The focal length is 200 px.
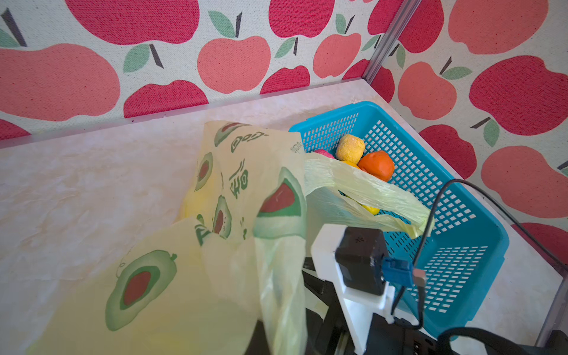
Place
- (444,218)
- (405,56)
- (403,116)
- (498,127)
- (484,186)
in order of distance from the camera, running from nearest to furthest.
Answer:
1. (444,218)
2. (498,127)
3. (484,186)
4. (405,56)
5. (403,116)

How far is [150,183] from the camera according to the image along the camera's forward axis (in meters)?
0.36

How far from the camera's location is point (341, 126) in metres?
0.45

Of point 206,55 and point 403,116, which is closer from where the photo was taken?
point 206,55

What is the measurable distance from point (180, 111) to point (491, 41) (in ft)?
2.54

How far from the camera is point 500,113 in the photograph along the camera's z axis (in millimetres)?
508

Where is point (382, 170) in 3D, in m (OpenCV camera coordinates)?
(0.219, -0.007, 0.422)

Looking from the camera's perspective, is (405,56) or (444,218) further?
(405,56)

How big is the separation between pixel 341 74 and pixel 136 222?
0.73m

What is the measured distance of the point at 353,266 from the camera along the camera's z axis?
123 mm

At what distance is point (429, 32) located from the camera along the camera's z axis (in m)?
0.58

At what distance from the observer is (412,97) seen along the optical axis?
2.215 feet

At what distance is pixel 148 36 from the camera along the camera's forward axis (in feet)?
1.19

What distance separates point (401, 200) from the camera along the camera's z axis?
199 millimetres

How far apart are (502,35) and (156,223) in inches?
32.93

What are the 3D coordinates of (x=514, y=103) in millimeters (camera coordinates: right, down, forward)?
(571, -161, 483)

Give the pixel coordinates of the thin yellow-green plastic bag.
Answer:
(245, 184)

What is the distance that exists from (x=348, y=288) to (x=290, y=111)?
18.75 inches
